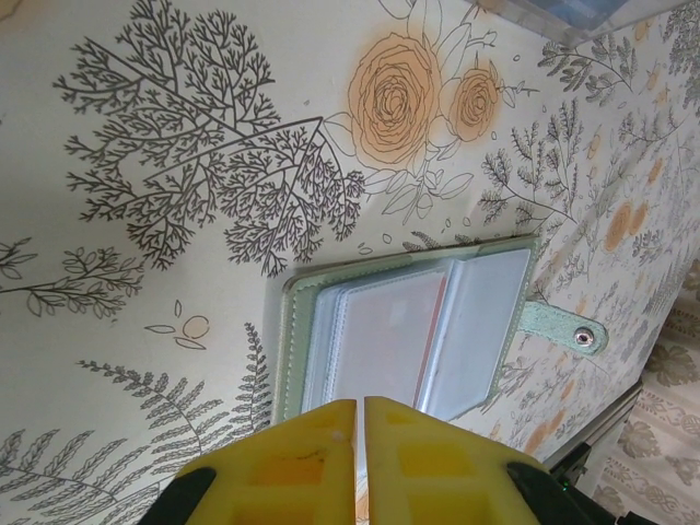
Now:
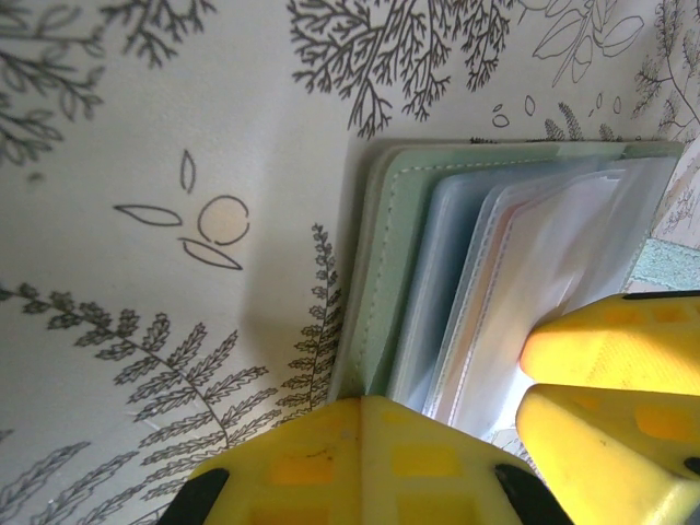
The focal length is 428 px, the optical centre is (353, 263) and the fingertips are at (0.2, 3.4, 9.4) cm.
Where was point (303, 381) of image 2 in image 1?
[245, 407]
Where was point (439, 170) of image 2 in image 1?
[322, 284]
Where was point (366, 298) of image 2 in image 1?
[286, 357]
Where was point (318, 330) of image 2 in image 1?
[253, 378]
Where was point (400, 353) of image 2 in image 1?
[309, 390]
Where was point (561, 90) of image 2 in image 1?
[411, 225]
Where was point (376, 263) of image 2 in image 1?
[289, 338]
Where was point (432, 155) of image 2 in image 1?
[317, 278]
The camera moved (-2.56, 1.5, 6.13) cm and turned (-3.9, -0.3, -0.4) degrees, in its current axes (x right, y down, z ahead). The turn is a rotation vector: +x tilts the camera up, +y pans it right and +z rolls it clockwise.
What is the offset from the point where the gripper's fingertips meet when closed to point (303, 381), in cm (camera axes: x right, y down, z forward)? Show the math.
Match in image 1: (245, 407)
Lens distortion: small
Corrected for the turn = (245, 407) rotated by (3.9, 0.3, 0.4) degrees = (249, 374)
Disparity in x = 249 - 303 = -54 px
Pixels from centre = 249 - 353 = -104 px
Depth = (focal length * move right - pixels from centre * move ahead) / disparity = (428 * (-2.56) - (-104) * 6.13) / (-54) = (-1095.68 - (-637.52)) / (-54) = -458.16 / (-54) = 8.5 cm
Right of the camera = (x - centre x) * depth / focal length = (303 - 353) * 8.5 / 428 = -1.0 cm
Down from the camera = (y - centre y) * depth / focal length = (381 - 263) * 8.5 / 428 = 2.3 cm
From the fingertips = (right, down, depth) - fingertips = (-1.0, 2.3, 8.5) - (0.2, 3.4, 9.4) = (-1.2, -1.1, -0.9) cm
Would the fingertips close on that exact spot? maybe
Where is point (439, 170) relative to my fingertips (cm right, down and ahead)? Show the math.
Match in image 1: (322, 284)
Lens distortion: small
Corrected for the turn = (322, 284) rotated by (3.9, 0.3, 0.4) degrees = (324, 255)
Disparity in x = 324 - 439 = -115 px
Pixels from centre = 324 - 353 = -29 px
Depth = (focal length * move right - pixels from centre * move ahead) / disparity = (428 * (-2.56) - (-29) * 6.13) / (-115) = (-1095.68 - (-177.77)) / (-115) = -917.91 / (-115) = 8.0 cm
Right of the camera = (x - centre x) * depth / focal length = (439 - 353) * 8.0 / 428 = 1.6 cm
Down from the camera = (y - centre y) * depth / focal length = (170 - 263) * 8.0 / 428 = -1.7 cm
From the fingertips = (right, down, depth) - fingertips = (1.6, -1.7, 8.0) - (0.2, 3.4, 9.4) = (1.4, -5.1, -1.4) cm
Would the fingertips close on that exact spot? no
